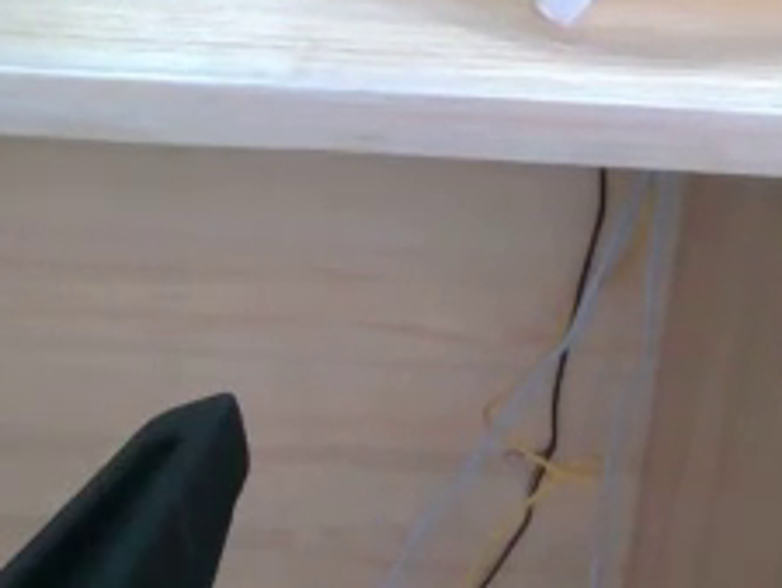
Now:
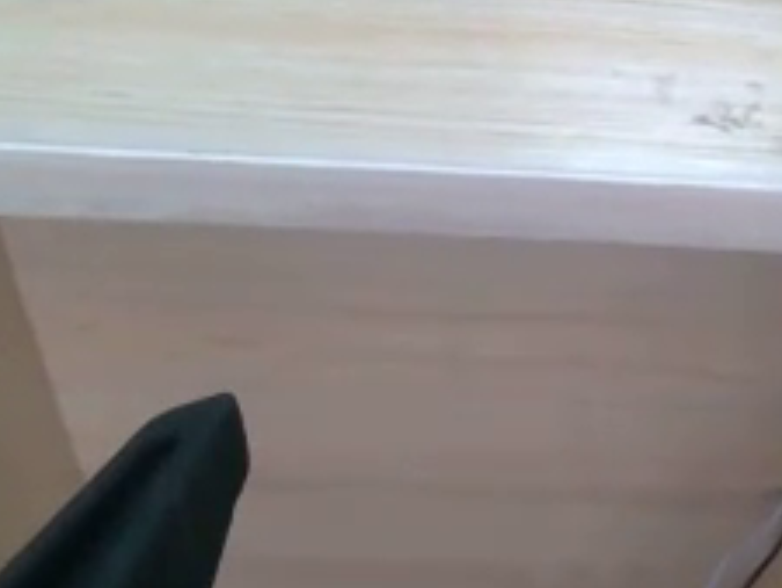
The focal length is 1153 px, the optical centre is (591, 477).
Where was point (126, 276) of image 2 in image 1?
out of view
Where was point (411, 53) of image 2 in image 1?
out of view
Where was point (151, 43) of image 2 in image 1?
out of view
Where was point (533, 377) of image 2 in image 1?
[227, 334]
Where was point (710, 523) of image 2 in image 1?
[446, 484]
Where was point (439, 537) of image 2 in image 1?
hidden
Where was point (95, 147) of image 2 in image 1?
out of view
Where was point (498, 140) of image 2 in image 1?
out of view
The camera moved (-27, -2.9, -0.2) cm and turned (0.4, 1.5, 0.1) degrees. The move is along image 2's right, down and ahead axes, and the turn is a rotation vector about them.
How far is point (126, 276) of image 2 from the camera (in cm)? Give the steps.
Match in image 1: out of view, so can't triangulate
Depth: about 83.2 cm
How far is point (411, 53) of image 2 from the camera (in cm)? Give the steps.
Match in image 1: out of view, so can't triangulate
Depth: about 30.7 cm
